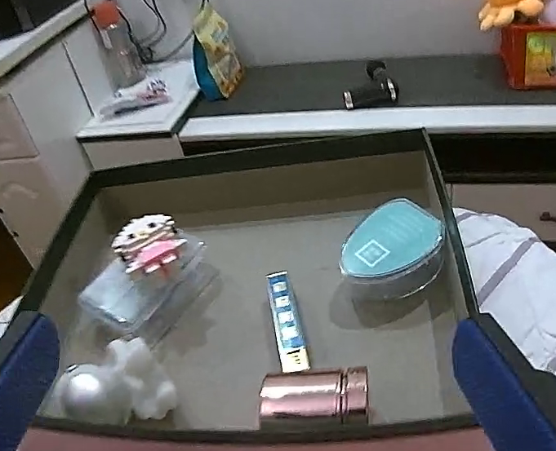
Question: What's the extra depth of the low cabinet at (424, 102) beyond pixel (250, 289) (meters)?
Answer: About 0.726m.

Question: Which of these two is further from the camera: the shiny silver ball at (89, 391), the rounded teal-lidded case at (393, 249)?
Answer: The rounded teal-lidded case.

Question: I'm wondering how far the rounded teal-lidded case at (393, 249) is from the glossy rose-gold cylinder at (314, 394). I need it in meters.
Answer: About 0.111m.

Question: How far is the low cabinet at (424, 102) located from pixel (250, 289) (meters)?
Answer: About 0.865m.

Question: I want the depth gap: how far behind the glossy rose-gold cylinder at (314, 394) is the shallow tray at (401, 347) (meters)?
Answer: About 0.061m.

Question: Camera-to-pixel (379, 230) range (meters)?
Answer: About 0.313m.

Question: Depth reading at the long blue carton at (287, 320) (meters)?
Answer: About 0.294m.

